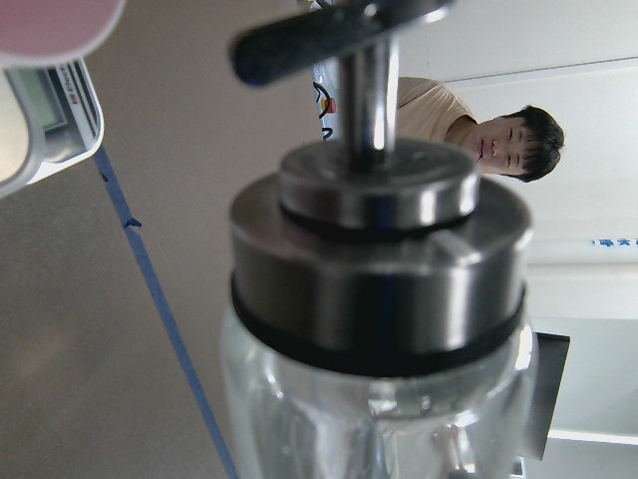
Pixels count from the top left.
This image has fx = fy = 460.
**Question:** Distance of the spot at (106, 447) from the lens?
**Answer:** 0.250 m

**Question:** How far from the spot at (138, 92) is the spot at (106, 447)?
**Answer:** 0.206 m

**Question:** How far apart are the spot at (41, 407) and the spot at (195, 379) in real space, point to point?
**Answer:** 0.129 m

